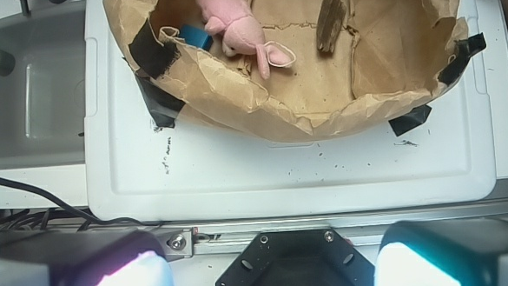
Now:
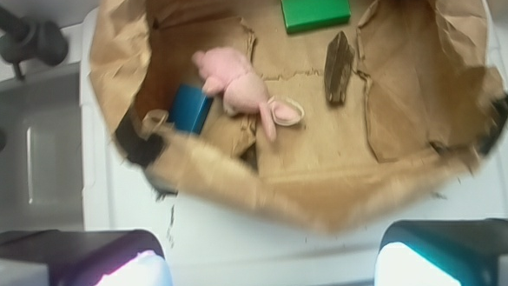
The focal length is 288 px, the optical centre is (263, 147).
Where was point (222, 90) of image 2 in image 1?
[223, 30]
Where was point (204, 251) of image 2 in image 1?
[196, 179]
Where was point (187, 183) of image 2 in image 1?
[192, 93]
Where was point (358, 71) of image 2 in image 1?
[347, 27]
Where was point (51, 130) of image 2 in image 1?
[52, 67]
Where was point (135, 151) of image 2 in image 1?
[148, 62]
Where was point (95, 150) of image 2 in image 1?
[97, 83]
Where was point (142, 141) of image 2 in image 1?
[158, 48]
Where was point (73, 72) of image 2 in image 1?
[79, 9]
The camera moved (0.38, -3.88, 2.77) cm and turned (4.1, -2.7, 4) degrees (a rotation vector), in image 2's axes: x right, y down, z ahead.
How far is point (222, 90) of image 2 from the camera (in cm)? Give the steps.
Match in image 1: (223, 30)
Lens distortion: small
Corrected for the turn = (223, 30) rotated by (-4.1, 2.7, -4) degrees = (230, 56)
Parallax in y = 56 - 90 = -34 px
Pixels from centre = 56 - 147 = -91 px
Depth = (focal length * move down - pixels from centre * move ahead) / parallax = (288 * (-3.88) - (-91) * 2.77) / (-34) = (-1117.44 - (-252.07)) / (-34) = -865.37 / (-34) = 25.5 cm
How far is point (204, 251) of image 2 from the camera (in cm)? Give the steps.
Match in image 1: (196, 179)
Lens distortion: small
Corrected for the turn = (196, 179) rotated by (-4.1, 2.7, -4) degrees = (213, 204)
Parallax in y = 204 - 251 = -47 px
Pixels from centre = 204 - 147 = 57 px
Depth = (focal length * move down - pixels from centre * move ahead) / parallax = (288 * (-3.88) - 57 * 2.77) / (-47) = (-1117.44 - 157.89) / (-47) = -1275.33 / (-47) = 27.1 cm
